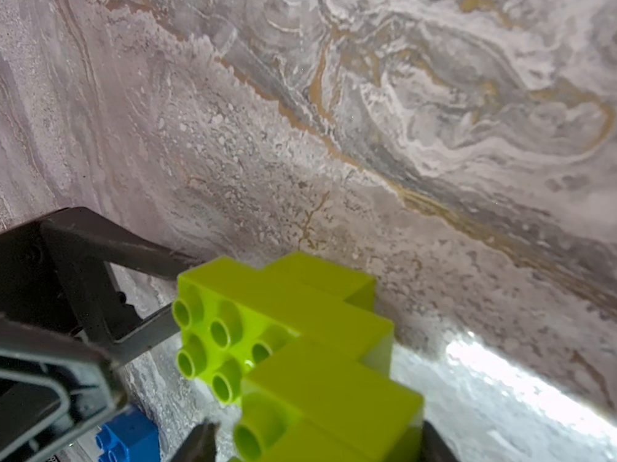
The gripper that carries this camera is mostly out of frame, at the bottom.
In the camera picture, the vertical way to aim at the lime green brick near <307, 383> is up.
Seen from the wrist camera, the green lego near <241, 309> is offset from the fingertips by 1.8cm left.
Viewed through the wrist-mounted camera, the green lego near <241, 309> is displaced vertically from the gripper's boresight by 1.6cm up.
